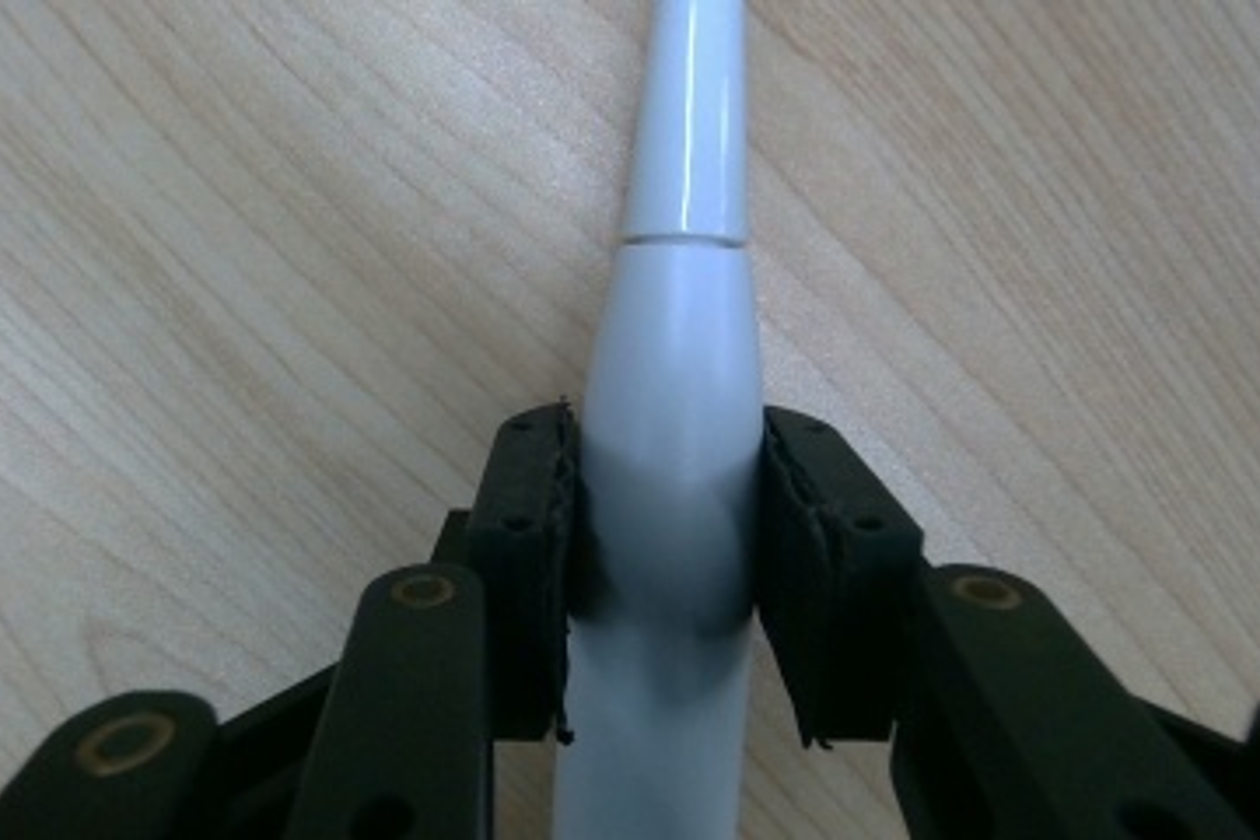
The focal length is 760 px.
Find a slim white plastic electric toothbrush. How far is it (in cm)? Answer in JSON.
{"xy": [673, 400], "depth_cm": 8.2}
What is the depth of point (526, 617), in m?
0.073
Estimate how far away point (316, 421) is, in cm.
10.7
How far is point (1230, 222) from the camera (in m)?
0.109
